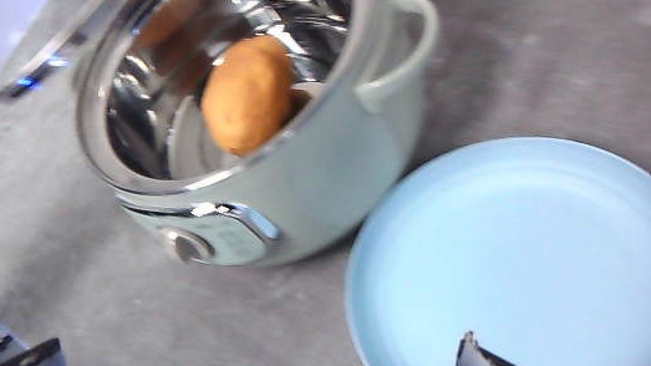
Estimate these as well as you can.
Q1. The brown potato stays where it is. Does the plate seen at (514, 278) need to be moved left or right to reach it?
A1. left

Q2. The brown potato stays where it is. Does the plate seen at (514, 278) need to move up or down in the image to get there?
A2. up

